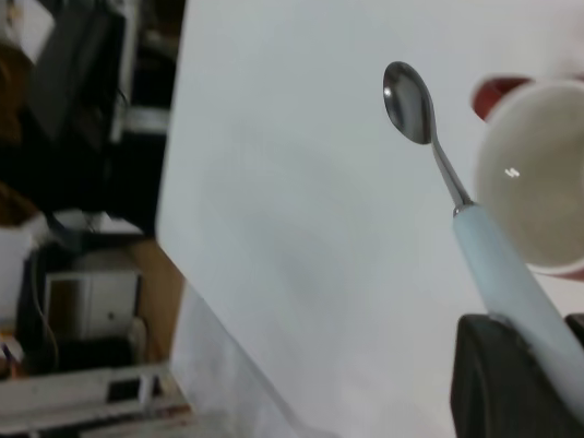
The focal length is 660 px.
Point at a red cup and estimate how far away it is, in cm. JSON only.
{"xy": [552, 176], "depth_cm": 30.2}
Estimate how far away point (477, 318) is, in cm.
12.1
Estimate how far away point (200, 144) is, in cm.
76.5
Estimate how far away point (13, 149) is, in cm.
207.8
